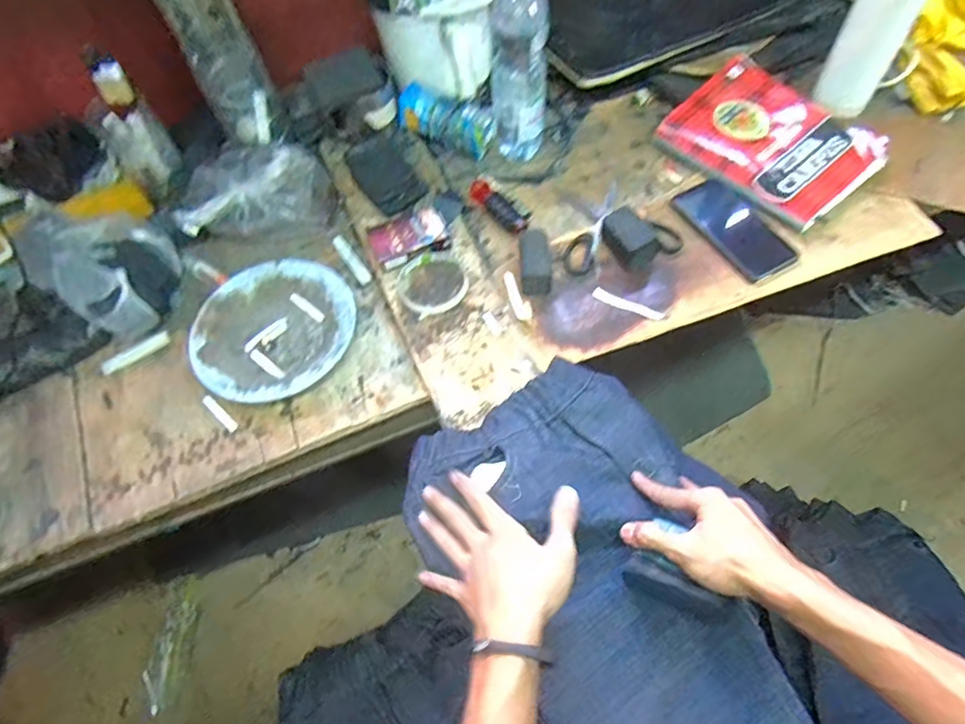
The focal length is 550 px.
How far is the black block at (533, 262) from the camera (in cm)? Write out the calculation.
Edges: (534, 227), (537, 297)
Actual size: about 8.5 cm
Apparent size = sqrt((537 - 534)^2 + (297 - 227)^2) = 70 px
Distance from the camera = focal length * actual size / apparent size = 550 * 8.5 / 70 = 66.8 cm
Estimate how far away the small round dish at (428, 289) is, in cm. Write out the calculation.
Edges: (396, 285), (469, 285)
Actual size: about 8.9 cm
Apparent size = 469 - 396 = 73 px
Distance from the camera = focal length * actual size / apparent size = 550 * 8.9 / 73 = 67.1 cm
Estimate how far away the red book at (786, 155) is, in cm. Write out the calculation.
Edges: (691, 93), (854, 190)
Actual size: about 25.4 cm
Apparent size = sqrt((854 - 691)^2 + (190 - 93)^2) = 190 px
Distance from the camera = focal length * actual size / apparent size = 550 * 25.4 / 190 = 73.5 cm
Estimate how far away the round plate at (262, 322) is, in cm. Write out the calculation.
Edges: (189, 331), (355, 331)
Actual size: about 20.0 cm
Apparent size = 355 - 189 = 166 px
Distance from the camera = focal length * actual size / apparent size = 550 * 20.0 / 166 = 66.3 cm
